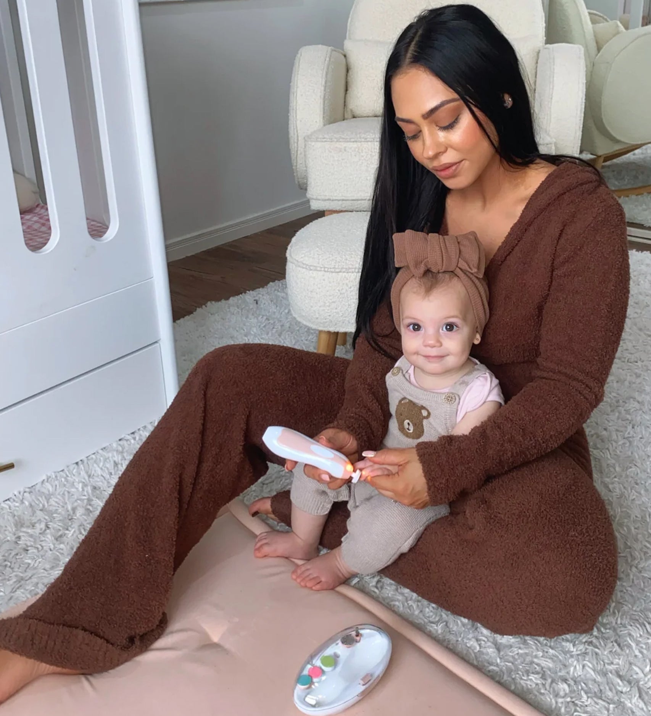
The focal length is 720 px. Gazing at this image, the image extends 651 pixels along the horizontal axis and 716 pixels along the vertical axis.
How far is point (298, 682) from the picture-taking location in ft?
2.60

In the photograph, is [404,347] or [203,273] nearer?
[404,347]

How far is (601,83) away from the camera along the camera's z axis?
2551mm

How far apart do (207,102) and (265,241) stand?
0.50m

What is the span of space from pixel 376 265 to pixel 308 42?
5.83 feet

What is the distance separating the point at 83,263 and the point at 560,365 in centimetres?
79

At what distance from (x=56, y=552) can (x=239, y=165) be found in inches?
64.4

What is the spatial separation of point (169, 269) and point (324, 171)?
0.73m

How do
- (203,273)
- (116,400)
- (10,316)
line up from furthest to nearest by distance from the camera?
(203,273) → (116,400) → (10,316)

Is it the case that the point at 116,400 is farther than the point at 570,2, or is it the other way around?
the point at 570,2

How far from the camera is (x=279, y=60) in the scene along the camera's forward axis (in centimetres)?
243

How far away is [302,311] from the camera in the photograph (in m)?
1.51

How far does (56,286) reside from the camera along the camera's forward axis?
1176 mm

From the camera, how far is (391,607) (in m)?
0.98

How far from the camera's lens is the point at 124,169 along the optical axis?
1.24m

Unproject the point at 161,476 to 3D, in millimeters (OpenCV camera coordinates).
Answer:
(-209, 150, 909)

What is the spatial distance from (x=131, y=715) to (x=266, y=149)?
2.05 meters

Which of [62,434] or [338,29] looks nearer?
[62,434]

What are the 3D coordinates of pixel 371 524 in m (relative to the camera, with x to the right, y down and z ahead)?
(0.06, 0.21, 0.90)

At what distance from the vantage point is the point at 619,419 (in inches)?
55.4

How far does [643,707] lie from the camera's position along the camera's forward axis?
828mm

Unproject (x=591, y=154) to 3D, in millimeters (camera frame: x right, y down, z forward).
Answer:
(1017, -778, 2734)

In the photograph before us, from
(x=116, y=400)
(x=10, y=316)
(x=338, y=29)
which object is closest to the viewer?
(x=10, y=316)
